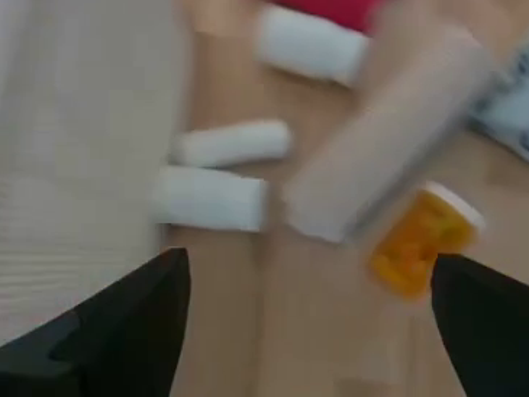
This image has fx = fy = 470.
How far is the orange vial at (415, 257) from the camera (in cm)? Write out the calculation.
Physical size ≈ 7.8 cm
Opposite edges: (391, 292), (458, 197)
Apparent size = √((458 - 391)² + (292 - 197)²) = 116 px
Depth = focal length × physical size / apparent size = 470 × 7.8 / 116 = 31.6 cm
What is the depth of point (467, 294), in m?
0.09
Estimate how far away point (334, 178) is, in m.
0.29
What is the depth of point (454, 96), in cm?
29.1
